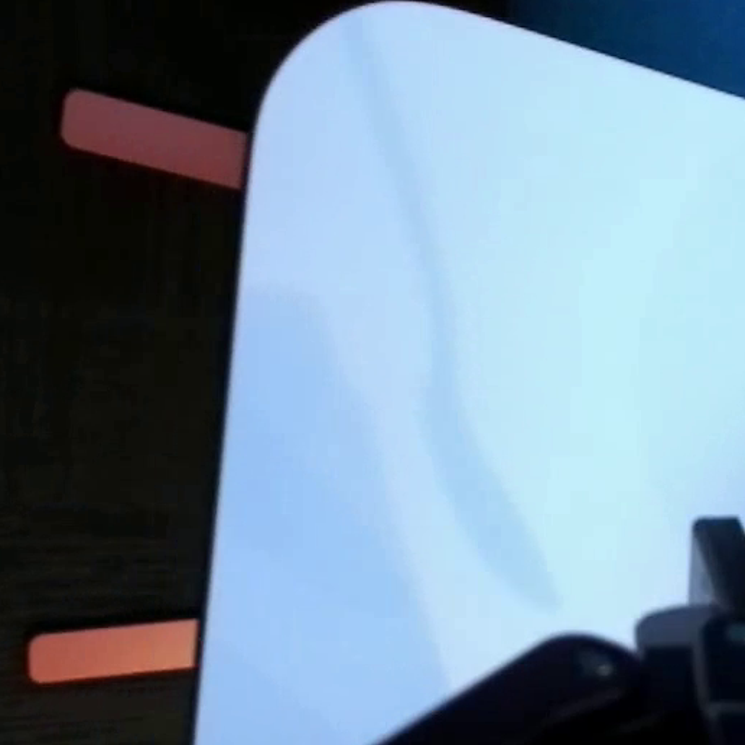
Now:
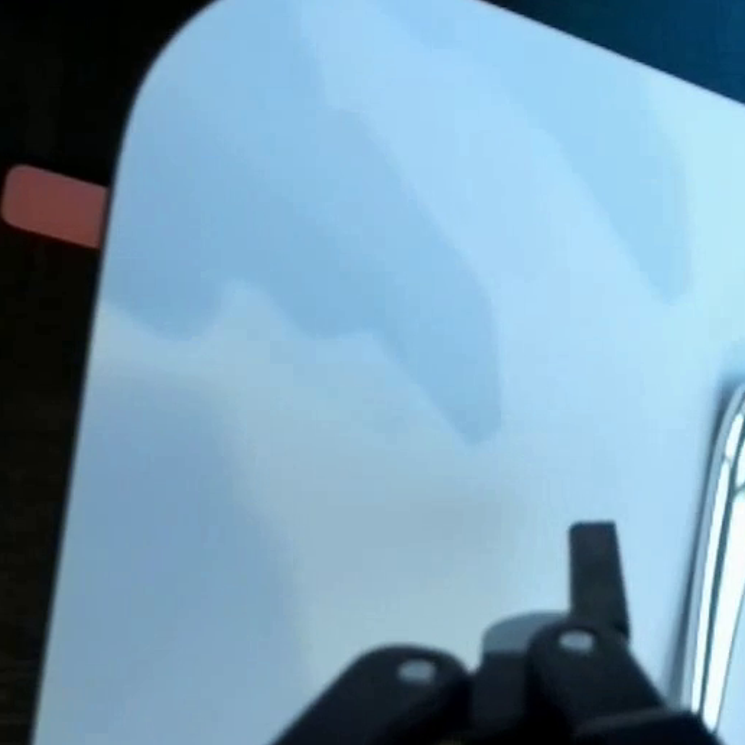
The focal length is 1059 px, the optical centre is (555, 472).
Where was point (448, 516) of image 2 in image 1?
[485, 389]
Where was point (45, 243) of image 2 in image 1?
[102, 162]
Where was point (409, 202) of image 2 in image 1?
[454, 172]
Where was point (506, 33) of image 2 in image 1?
[519, 48]
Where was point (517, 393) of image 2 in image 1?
[532, 302]
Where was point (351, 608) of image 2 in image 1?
[422, 453]
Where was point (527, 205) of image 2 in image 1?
[536, 169]
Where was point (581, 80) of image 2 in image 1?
[572, 77]
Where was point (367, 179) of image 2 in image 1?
[426, 157]
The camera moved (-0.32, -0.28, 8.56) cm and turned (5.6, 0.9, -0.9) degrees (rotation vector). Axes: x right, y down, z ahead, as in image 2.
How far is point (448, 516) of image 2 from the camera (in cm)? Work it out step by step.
Same point in image 1: (485, 389)
Lens distortion: small
With the camera's turn undone = (485, 389) rotated by (-5.6, -0.9, 0.9) degrees = (469, 491)
Shift in y = 491 − 516 = -25 px
Pixels from centre = 491 − 472 = 19 px
Depth = (focal length × move down − pixels from centre × move ahead) / shift = (1059 × (-0.28) − 19 × 8.56) / (-25) = (-296.52 − 162.64) / (-25) = -459.16 / (-25) = 18.4 cm
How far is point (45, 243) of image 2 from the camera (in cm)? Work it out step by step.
Same point in image 1: (102, 162)
Lens distortion: small
With the camera's turn undone = (102, 162) rotated by (-5.6, -0.9, 0.9) degrees = (97, 263)
Shift in x = 97 − 45 = 52 px
Pixels from centre = 97 − 555 = -458 px
Depth = (focal length × move right − pixels from centre × move ahead) / shift = (1059 × (-0.32) − (-458) × 8.56) / 52 = (-338.88 − (-3920.48)) / 52 = 3581.6 / 52 = 68.9 cm
